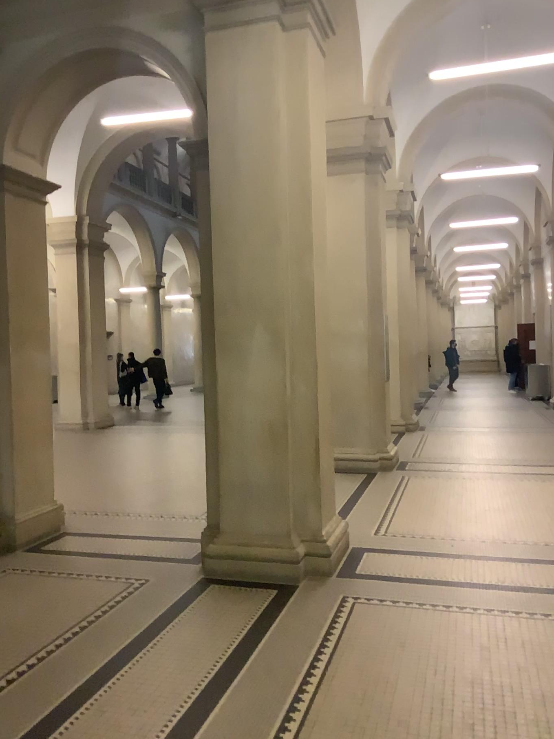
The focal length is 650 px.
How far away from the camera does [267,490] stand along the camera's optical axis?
4617 millimetres

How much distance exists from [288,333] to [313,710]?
2.41 meters

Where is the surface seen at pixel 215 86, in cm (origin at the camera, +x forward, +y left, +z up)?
(467, 45, 207)

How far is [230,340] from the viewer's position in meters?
4.68

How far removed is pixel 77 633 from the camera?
3.76 m

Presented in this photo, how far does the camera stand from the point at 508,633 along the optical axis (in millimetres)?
3631

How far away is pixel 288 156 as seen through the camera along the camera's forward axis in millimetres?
4678

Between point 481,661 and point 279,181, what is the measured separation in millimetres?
3288

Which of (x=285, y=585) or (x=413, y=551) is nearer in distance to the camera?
(x=285, y=585)

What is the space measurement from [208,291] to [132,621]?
2290 mm

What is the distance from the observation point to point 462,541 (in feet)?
16.2

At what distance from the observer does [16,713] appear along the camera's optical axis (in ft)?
9.66

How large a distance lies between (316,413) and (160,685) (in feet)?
7.20

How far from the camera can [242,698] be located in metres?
3.03

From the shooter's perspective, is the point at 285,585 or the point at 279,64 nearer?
the point at 285,585

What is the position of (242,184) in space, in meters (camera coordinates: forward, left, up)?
(4.60, 0.25, 1.33)

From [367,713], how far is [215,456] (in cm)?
220

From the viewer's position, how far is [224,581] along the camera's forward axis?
4.52 meters

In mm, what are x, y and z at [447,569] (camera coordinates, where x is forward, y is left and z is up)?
(4550, -1187, -1391)

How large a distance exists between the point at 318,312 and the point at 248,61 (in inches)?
74.1
